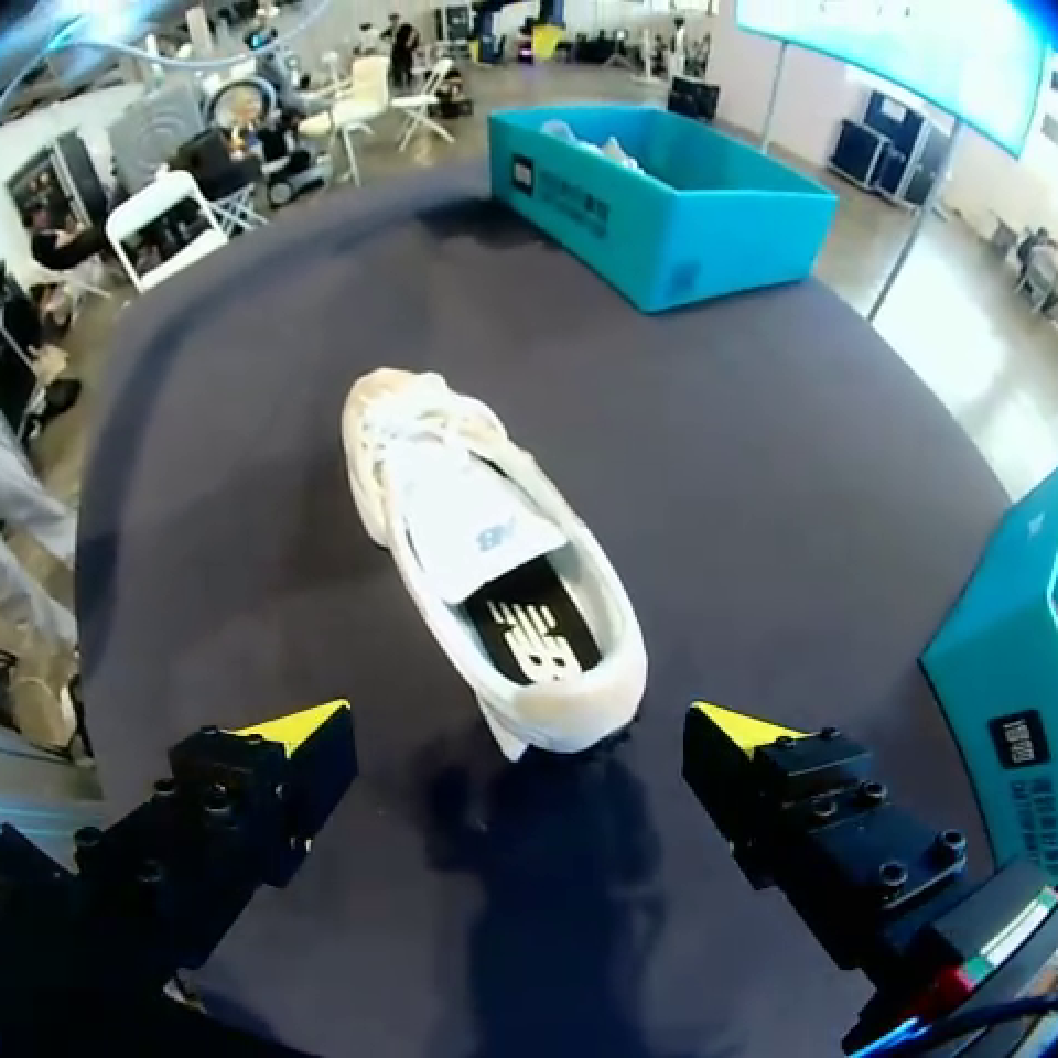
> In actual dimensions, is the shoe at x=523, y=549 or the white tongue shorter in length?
The white tongue.
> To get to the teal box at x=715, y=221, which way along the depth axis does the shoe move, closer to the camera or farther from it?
Farther.
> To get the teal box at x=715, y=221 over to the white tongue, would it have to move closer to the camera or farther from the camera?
Closer.
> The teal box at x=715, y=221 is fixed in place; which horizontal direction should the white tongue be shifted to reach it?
Right.
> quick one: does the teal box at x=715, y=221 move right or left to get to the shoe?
Left.
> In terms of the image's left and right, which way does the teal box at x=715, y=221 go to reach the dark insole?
Left.
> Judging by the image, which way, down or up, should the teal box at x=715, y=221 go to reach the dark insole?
Down.
